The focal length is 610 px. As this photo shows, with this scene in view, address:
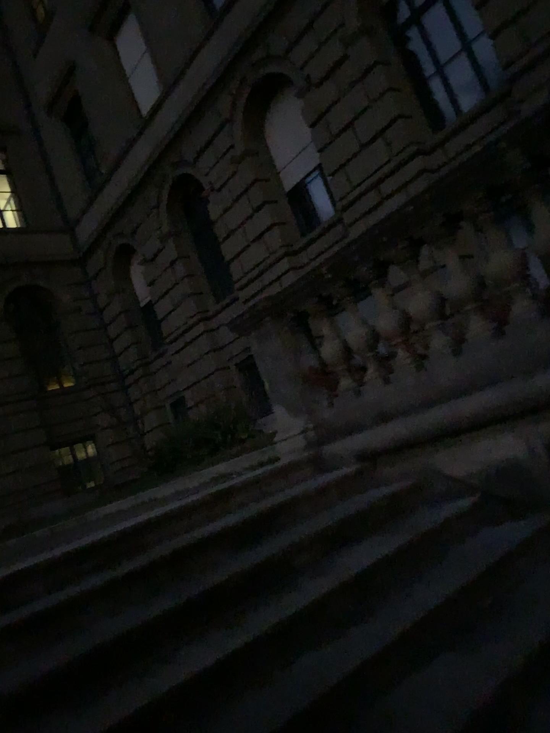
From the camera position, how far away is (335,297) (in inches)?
151

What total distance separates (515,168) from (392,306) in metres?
1.03

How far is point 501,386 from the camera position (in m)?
2.89

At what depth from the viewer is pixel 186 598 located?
2.33 m

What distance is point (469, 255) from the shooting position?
3.12m

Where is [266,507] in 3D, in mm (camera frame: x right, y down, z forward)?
(-36, 757, 3105)

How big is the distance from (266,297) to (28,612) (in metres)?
2.44

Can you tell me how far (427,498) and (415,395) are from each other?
614 mm

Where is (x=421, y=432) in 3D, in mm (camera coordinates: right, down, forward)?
(771, 385, 3174)

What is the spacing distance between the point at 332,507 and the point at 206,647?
1.22 m

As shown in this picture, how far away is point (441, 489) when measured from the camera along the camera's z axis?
314 centimetres

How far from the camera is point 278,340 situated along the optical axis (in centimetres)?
420

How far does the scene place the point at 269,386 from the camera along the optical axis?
4250mm

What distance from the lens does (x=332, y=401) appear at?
3953mm

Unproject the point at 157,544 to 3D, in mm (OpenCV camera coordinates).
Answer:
(-536, 857, 2809)

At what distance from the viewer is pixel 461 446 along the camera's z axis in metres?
3.11
